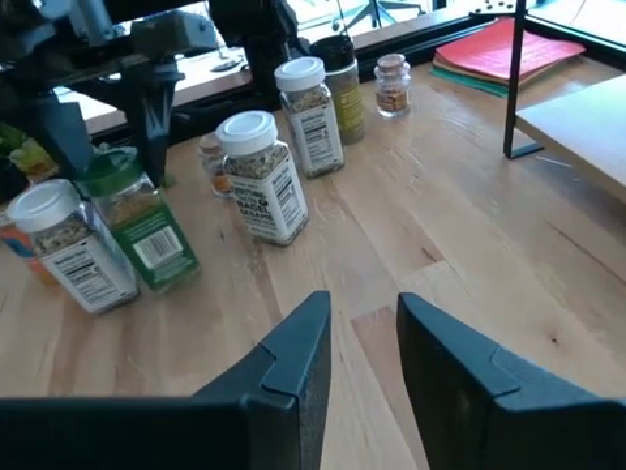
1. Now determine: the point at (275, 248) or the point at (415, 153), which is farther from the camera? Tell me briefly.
Looks like the point at (415, 153).
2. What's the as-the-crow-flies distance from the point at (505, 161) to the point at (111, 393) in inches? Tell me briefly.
Roughly 15.0 inches in a straight line.
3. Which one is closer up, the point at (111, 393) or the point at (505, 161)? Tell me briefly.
Pretty sure it's the point at (111, 393).
